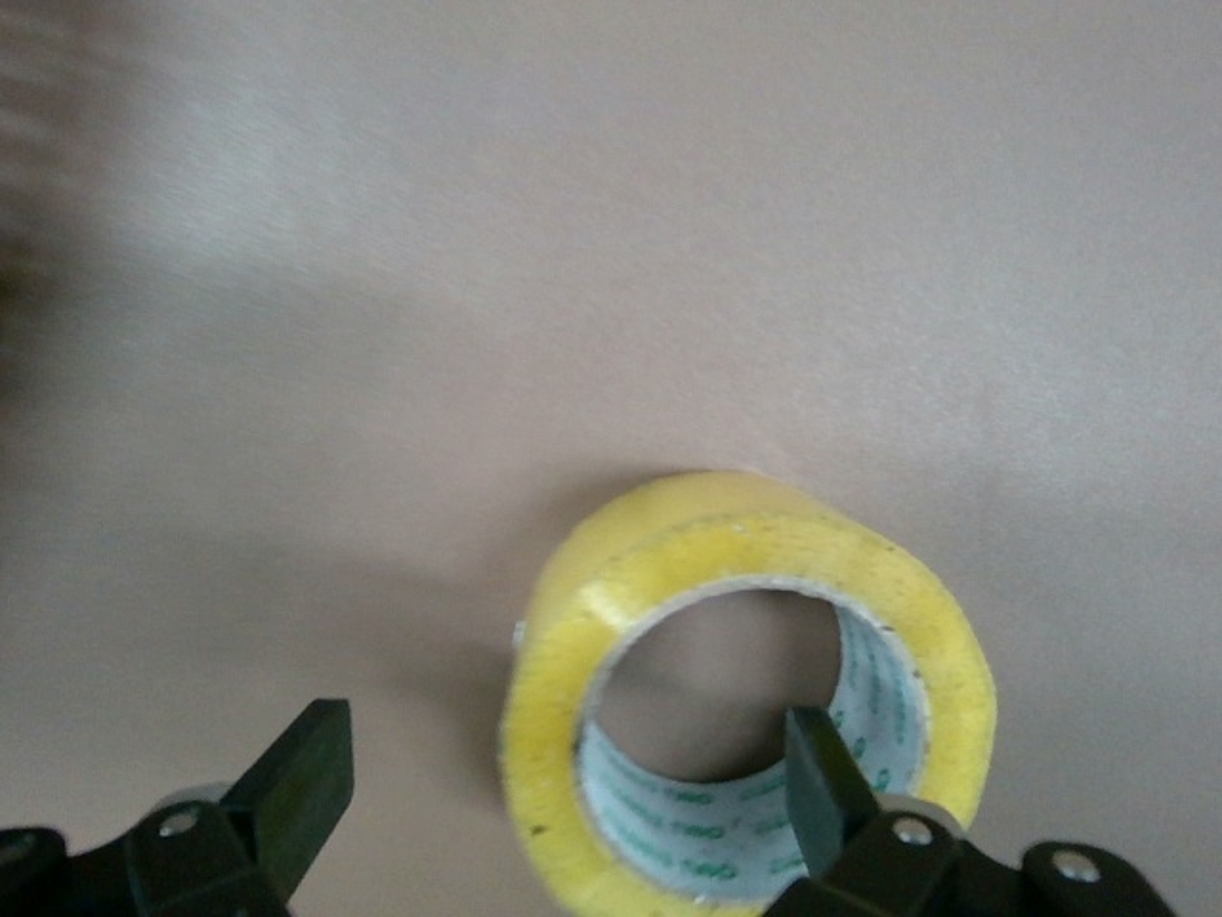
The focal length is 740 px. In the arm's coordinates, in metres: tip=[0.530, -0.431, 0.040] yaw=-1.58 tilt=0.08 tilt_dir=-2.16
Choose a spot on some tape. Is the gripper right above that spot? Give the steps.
Tape: at (621, 839)
Going straight down, the gripper lands at: (570, 746)
Offset right in the picture: about 0.010 m
Offset up in the picture: about -0.023 m
Picture right, in the arm's axes = (cos(yaw), sin(yaw)) = (cos(-1.58), sin(-1.58)) = (-0.009, -1.000)
Picture up, in the arm's axes = (-sin(yaw), cos(yaw)) = (1.000, -0.009)
Move = offset right * picture right + offset up * picture up = 0.010 * (-0.009, -1.000) + (-0.023) * (1.000, -0.009) = (-0.023, -0.010) m
Goal = tip + move = (0.530, -0.431) + (-0.023, -0.010) = (0.507, -0.441) m
Distance to move = sqrt((-0.023)^2 + (-0.010)^2) = 0.025 m
Lined up (within 0.02 m)? 0.025 >= 0.02, so no
